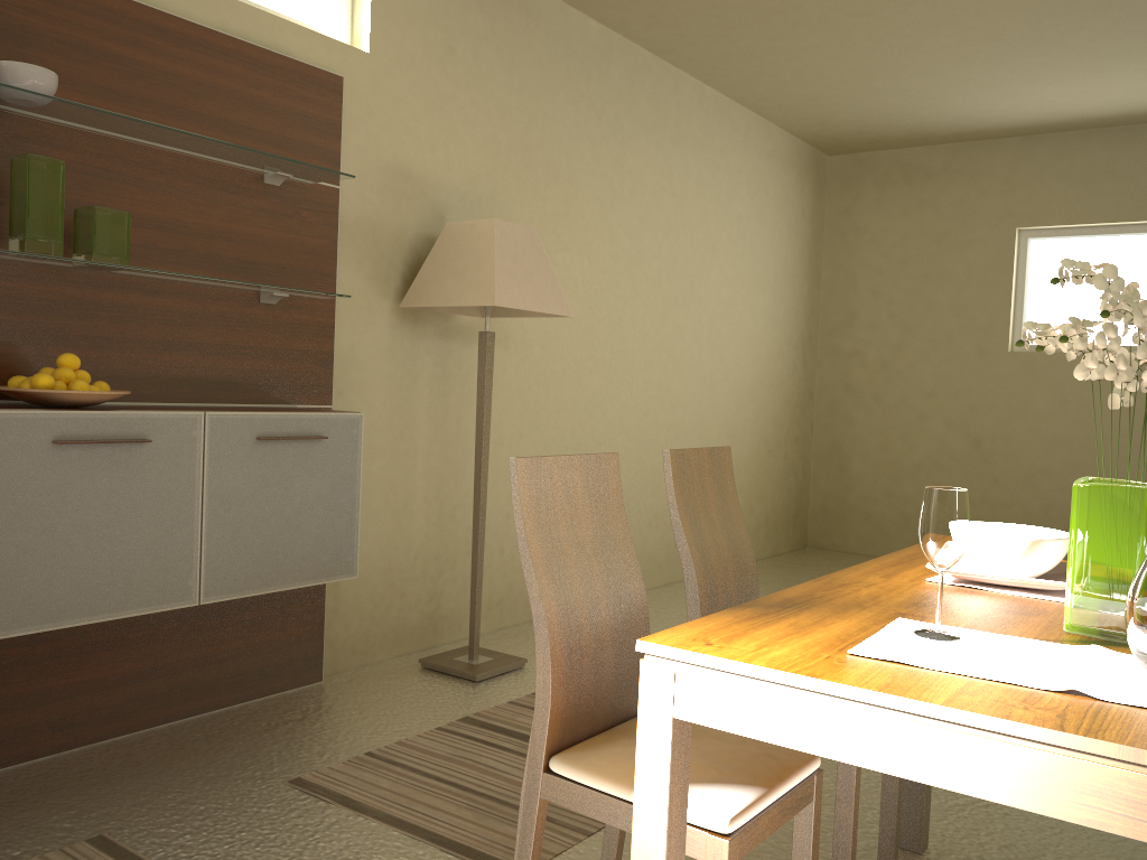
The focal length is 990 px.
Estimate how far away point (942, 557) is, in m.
1.504
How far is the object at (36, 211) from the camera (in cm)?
263.5
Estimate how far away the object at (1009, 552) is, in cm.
205.0
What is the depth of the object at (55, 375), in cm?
268.0
